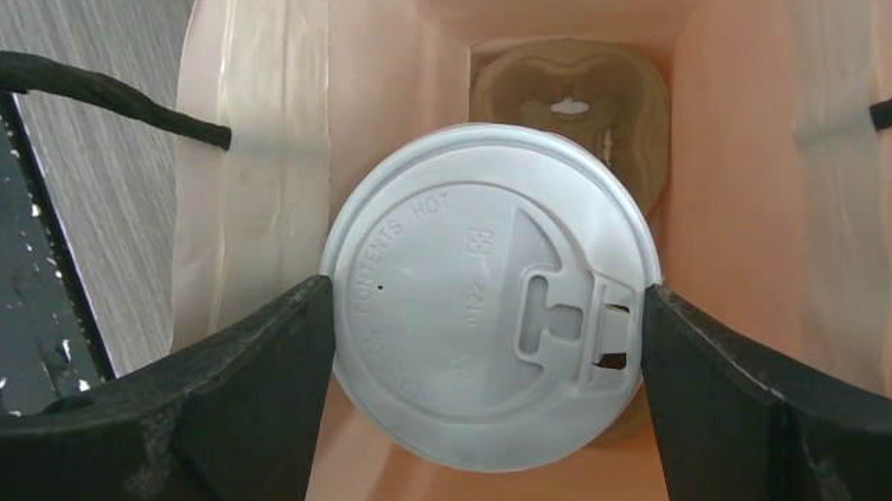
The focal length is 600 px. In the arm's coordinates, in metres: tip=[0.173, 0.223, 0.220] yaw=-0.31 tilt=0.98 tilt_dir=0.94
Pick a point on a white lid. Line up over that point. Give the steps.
White lid: at (491, 258)
Where the gripper would land: (487, 293)
Error right in the image ≈ -0.002 m
Error up in the image ≈ 0.009 m
Image right, in the arm's axes = (cos(yaw), sin(yaw)) = (cos(-0.31), sin(-0.31)) = (0.952, -0.305)
Image up, in the arm's axes = (-sin(yaw), cos(yaw)) = (0.305, 0.952)
Move = error right · image right + error up · image up = -0.002 · (0.952, -0.305) + 0.009 · (0.305, 0.952) = (0.001, 0.009) m
Target = tip + move = (0.173, 0.223) + (0.001, 0.009) = (0.174, 0.232) m
Distance to move = √(0.001² + 0.009²) = 0.009 m
Already lined up (within 0.02 m)? 0.009 < 0.02, so yes
